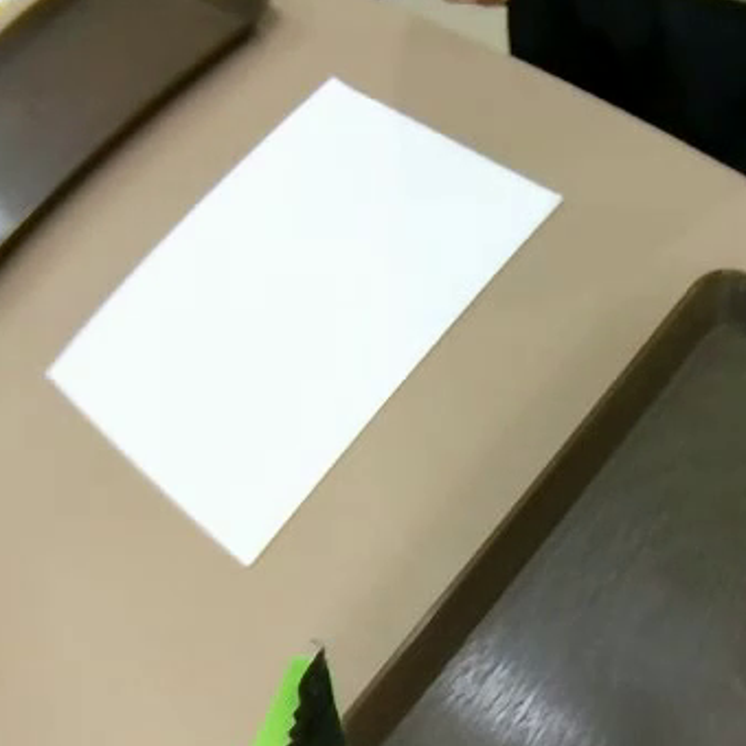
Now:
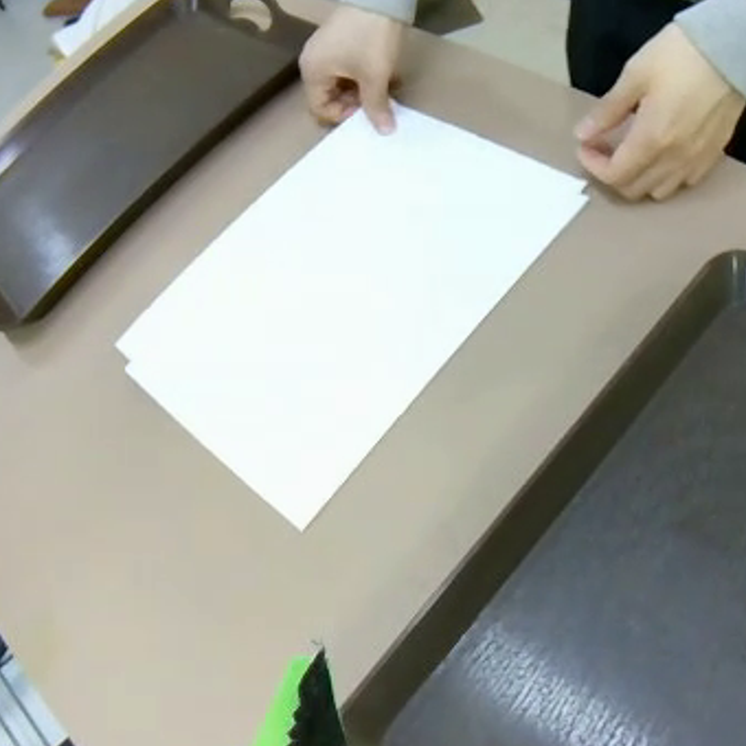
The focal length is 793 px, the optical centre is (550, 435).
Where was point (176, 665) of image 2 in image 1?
[117, 709]
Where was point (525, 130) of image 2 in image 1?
[495, 118]
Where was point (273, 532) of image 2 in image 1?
[215, 564]
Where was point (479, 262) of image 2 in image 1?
[443, 265]
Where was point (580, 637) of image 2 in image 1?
[557, 689]
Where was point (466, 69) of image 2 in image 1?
[430, 45]
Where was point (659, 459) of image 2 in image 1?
[641, 497]
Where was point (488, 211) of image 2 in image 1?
[453, 208]
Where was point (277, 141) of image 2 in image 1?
[221, 116]
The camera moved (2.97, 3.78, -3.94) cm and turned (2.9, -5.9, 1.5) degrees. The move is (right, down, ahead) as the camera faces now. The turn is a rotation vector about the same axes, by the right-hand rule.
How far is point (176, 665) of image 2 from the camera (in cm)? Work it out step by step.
Same point in image 1: (117, 709)
Lens distortion: too large to triangulate
Depth by eye ≈ 43.5 cm
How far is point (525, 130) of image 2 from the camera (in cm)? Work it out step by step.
Same point in image 1: (495, 118)
Lens distortion: too large to triangulate
Depth by eye ≈ 57.5 cm
